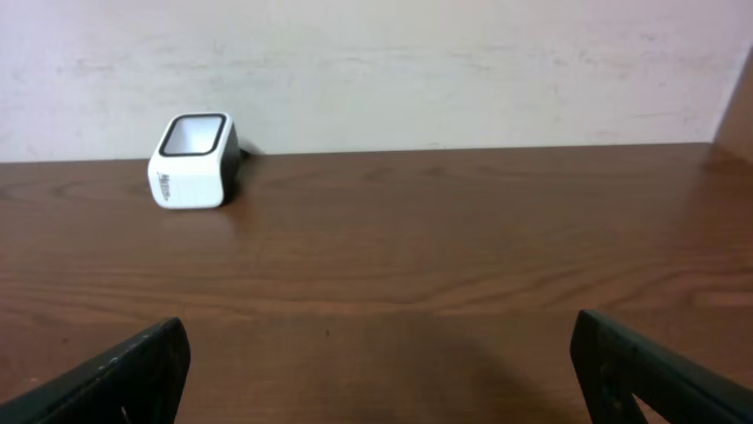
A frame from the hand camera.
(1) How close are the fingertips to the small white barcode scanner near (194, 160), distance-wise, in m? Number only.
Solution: 0.417
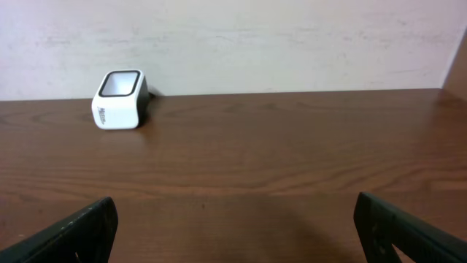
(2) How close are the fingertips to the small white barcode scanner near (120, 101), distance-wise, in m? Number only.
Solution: 0.415
